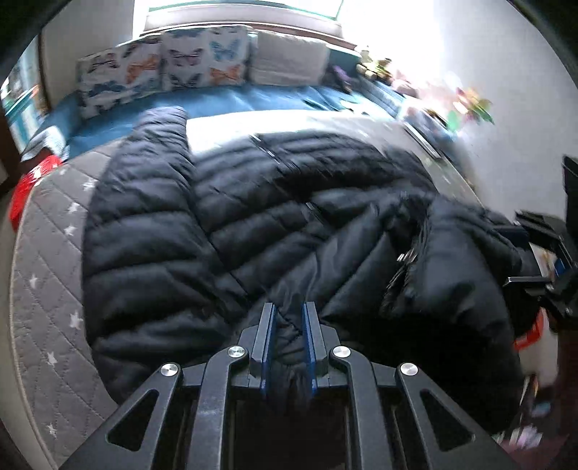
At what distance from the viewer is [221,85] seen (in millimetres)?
1270

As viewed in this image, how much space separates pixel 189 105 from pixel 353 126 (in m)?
1.11

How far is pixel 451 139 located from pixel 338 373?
1944mm

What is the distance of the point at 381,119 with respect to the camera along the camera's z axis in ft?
2.10

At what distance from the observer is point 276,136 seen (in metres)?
0.36

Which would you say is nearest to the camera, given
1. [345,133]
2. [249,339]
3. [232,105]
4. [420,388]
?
[420,388]

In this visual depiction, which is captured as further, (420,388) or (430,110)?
(430,110)

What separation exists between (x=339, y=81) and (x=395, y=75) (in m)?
0.58

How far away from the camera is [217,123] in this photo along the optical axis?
1.394 feet

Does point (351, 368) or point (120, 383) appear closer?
point (351, 368)

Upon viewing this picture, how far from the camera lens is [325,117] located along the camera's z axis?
1.755ft

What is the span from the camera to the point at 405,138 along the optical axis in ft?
2.02

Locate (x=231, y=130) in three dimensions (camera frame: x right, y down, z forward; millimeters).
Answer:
(-130, -261, 422)

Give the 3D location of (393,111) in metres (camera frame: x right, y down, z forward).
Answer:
(0.905, -1.228, 1.539)

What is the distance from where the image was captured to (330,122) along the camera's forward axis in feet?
1.72

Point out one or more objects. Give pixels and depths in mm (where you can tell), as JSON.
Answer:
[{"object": "grey quilted mat", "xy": [47, 275]}, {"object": "blue sofa", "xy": [235, 98], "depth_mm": 1197}, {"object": "large black puffer jacket", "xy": [224, 231]}]

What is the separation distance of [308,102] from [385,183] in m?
1.36

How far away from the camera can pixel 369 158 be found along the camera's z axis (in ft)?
1.22
